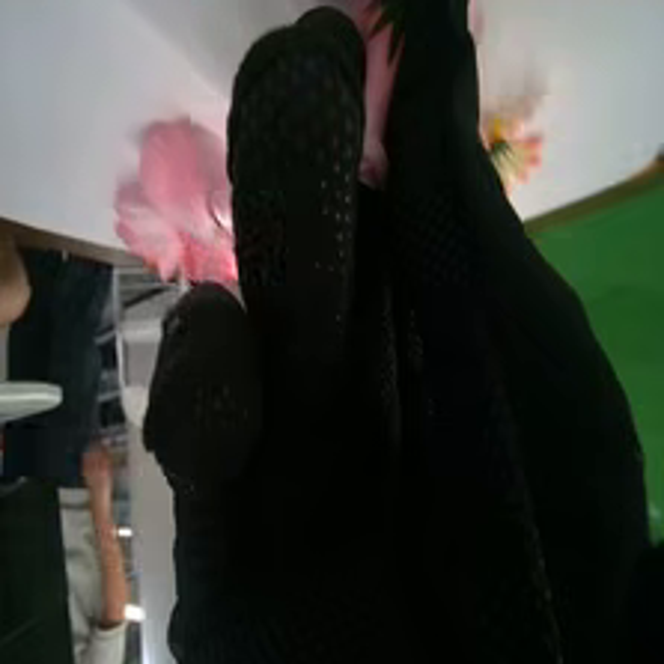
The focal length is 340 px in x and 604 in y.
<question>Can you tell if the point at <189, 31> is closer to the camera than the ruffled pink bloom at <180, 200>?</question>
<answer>yes</answer>
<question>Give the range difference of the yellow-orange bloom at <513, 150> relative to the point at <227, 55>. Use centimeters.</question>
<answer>5.0 cm</answer>
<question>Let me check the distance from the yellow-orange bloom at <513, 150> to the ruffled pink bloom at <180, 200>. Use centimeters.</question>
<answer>15.0 cm</answer>
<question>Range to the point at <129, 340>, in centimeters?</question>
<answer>246.7 cm</answer>
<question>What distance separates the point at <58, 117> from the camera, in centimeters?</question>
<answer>11.4 cm</answer>
